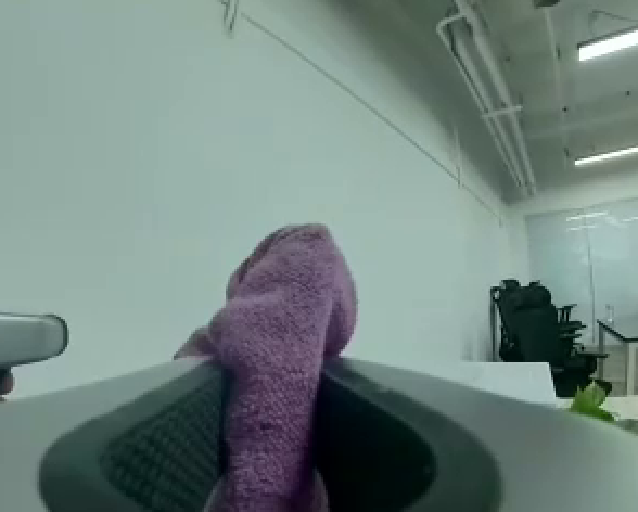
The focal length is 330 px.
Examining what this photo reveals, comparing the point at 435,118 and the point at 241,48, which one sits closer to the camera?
the point at 241,48

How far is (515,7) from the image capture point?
240.8cm

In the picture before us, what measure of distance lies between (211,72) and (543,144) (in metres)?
6.22

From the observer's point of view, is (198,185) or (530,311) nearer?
(198,185)

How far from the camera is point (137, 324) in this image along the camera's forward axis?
670 millimetres

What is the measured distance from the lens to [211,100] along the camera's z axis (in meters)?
0.86

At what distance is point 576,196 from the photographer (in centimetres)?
495.3

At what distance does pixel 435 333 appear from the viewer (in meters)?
2.16

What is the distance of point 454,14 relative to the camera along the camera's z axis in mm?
1700

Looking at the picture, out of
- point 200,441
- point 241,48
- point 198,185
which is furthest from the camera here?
point 241,48

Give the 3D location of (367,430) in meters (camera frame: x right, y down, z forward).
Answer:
(0.013, 0.045, 0.082)

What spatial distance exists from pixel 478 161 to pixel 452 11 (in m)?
2.54

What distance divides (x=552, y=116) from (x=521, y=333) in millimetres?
4064

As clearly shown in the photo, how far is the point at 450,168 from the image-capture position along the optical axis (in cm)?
283.9

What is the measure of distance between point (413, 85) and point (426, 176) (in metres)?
0.84

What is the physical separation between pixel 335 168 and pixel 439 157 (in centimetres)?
163.4

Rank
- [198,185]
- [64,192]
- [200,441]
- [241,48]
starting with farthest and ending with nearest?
[241,48] > [198,185] > [64,192] > [200,441]

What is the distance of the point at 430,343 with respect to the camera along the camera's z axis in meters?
2.09

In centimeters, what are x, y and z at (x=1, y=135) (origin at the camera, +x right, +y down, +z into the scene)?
(-62.0, -21.5, 43.4)

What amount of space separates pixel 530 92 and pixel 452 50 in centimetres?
282.8

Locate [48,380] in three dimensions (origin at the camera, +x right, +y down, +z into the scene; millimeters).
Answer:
(-514, 269, 509)

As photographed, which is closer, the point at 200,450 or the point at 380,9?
the point at 200,450

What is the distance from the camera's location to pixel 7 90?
1.419 feet
